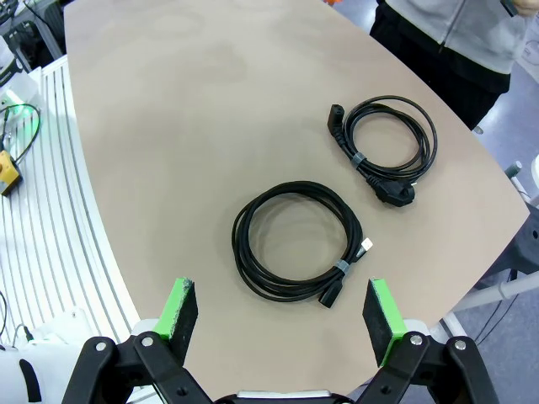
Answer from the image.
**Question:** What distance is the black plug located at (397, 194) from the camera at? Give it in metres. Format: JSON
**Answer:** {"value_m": 0.369}

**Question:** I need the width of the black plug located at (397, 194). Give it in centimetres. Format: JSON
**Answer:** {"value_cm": 3.0}

